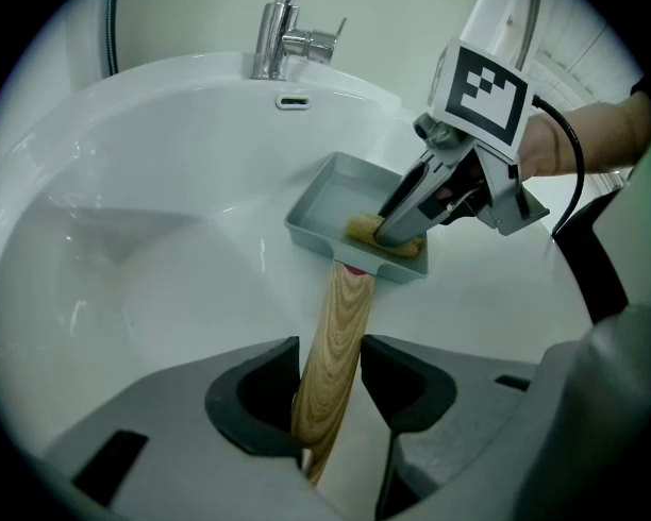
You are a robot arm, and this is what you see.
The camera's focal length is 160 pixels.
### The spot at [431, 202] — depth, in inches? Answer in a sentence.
The camera sees the spot at [431, 202] at a depth of 4.5 in.

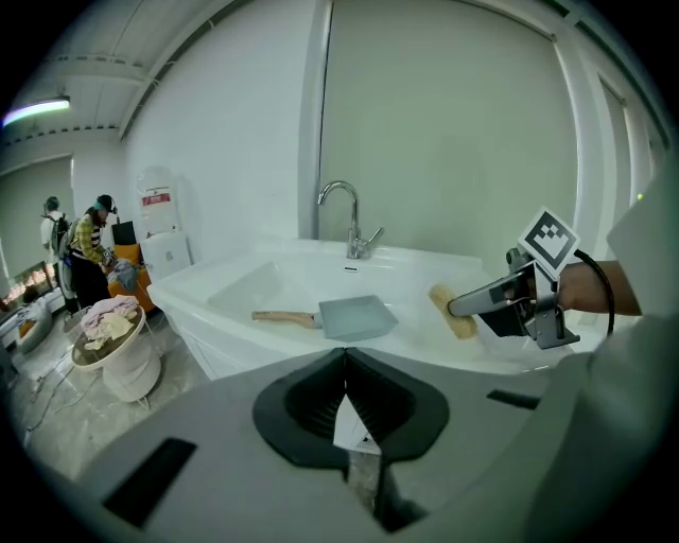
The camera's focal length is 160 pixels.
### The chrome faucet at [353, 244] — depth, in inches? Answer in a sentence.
The camera sees the chrome faucet at [353, 244] at a depth of 21.8 in.

